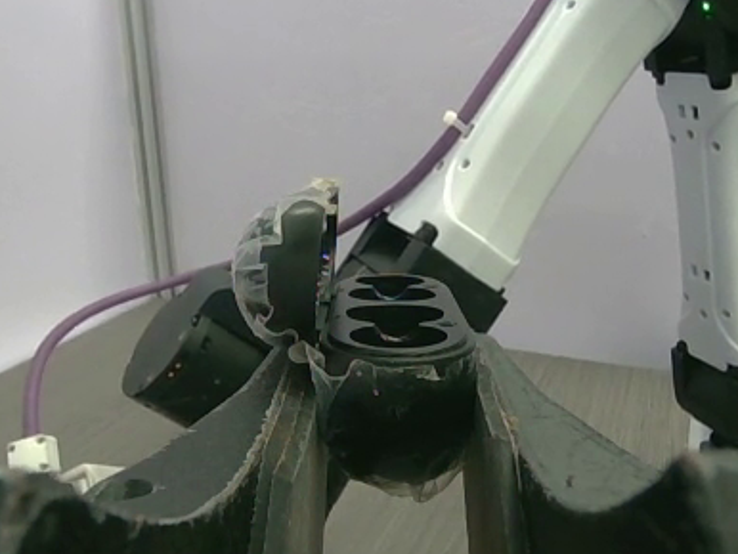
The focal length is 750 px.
(1) Please give distance of the open charging case at <398, 312> from the lid at <287, 272>. Report lengths in mm.
Solution: roughly 22mm
(2) Along the viewing direction, how far away is the spot at <603, 346>, in mm?
Solution: It's about 853mm away.
(3) I need to know which of the open charging case at <398, 312> and the spot at <421, 83> is farther from the camera.
Solution: The spot at <421, 83>, it's more distant.
(4) Estimate how far from the lens the spot at <345, 449> is. Report lengths in mm.
Solution: About 112mm from the camera.
(5) In this picture, how far from the camera is the lid at <287, 272>, in mm?
Solution: I'd estimate 122mm.
